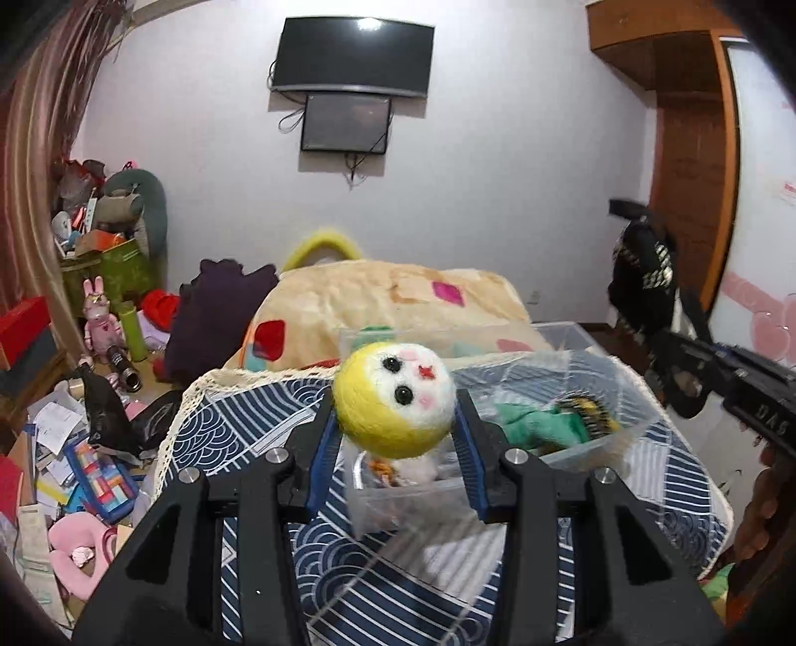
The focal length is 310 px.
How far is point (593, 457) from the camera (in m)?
0.177
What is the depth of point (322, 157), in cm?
127.5
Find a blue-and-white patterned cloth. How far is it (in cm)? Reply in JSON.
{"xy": [382, 568], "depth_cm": 15.6}
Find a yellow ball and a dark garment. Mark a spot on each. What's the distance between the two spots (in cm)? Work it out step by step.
Yellow ball: at (393, 391), depth ≈ 9.9 cm
Dark garment: at (219, 303), depth ≈ 61.8 cm
Difference across the image ≈ 41.5 cm
Depth difference = 61.8 - 9.9 = 51.9 cm
Straight-line distance = √(difference across the image² + depth difference²) = √(41.5² + 51.9²) = 66.5 cm
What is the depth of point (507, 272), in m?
1.730
